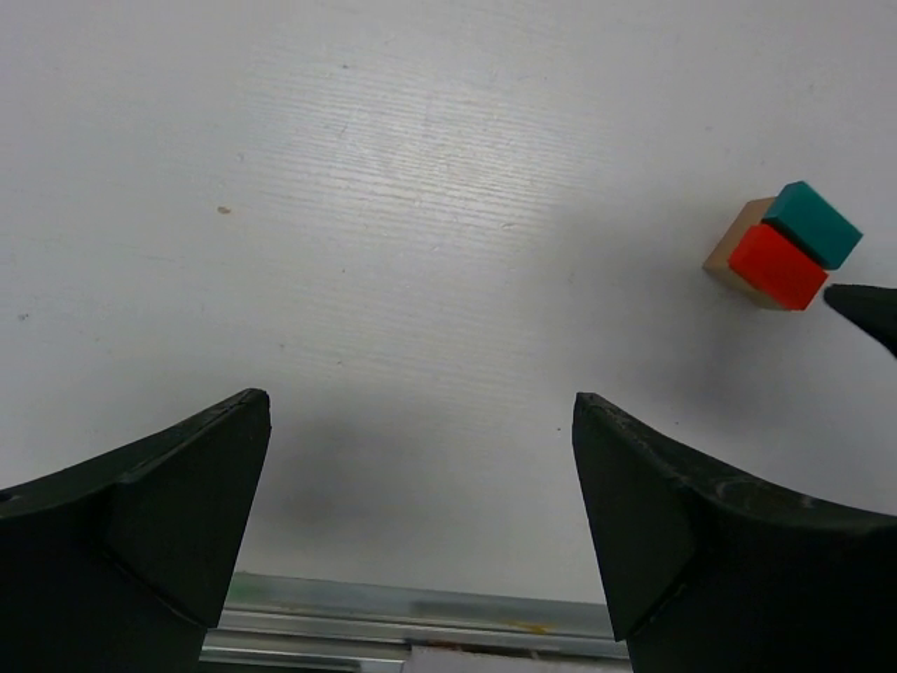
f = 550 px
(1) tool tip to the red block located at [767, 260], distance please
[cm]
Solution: About 25.0cm from the red block located at [767, 260].
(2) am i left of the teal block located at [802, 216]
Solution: Yep
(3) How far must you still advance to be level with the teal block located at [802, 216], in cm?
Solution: Looks like 16.3cm.
